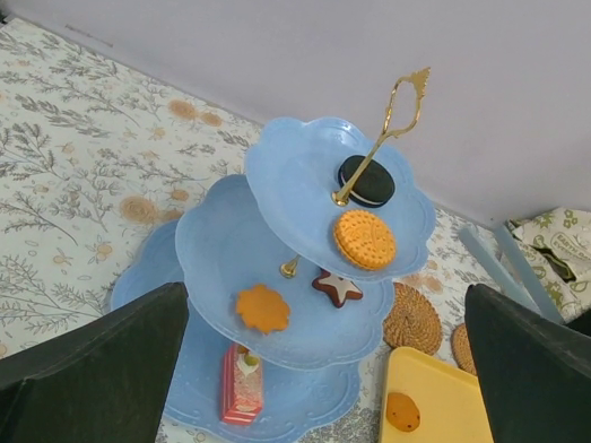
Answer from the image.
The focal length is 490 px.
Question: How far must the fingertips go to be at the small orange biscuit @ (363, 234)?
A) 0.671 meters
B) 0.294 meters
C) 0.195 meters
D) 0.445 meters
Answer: C) 0.195 meters

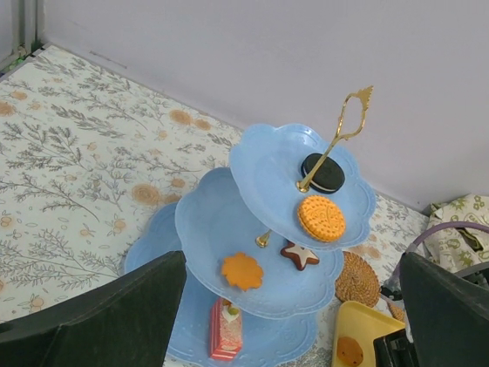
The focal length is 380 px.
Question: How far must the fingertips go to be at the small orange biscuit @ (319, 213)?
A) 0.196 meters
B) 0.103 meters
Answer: A) 0.196 meters

